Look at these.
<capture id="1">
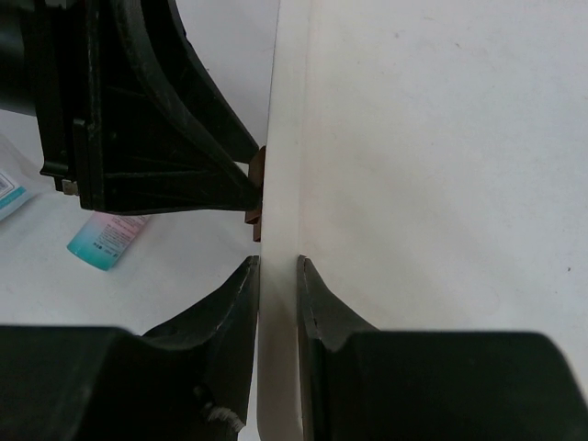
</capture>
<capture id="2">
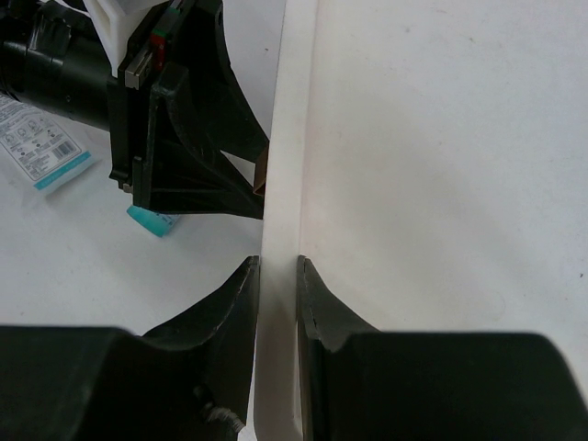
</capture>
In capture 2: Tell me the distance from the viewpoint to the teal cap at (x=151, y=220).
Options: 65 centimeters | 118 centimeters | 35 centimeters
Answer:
35 centimeters
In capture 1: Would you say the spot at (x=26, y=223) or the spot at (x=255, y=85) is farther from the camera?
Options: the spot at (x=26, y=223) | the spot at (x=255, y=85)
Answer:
the spot at (x=255, y=85)
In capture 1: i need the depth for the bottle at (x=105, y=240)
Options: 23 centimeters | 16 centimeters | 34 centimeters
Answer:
34 centimeters
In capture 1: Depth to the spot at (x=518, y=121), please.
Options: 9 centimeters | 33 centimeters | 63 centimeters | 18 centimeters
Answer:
18 centimeters
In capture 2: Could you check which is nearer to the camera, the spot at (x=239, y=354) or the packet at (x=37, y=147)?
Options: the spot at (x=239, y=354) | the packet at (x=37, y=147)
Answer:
the spot at (x=239, y=354)
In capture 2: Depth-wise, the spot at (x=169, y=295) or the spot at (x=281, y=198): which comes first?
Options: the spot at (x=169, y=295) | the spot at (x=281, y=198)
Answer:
the spot at (x=281, y=198)
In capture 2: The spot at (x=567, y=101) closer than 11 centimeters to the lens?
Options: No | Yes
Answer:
No
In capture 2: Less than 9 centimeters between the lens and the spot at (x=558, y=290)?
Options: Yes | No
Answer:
No
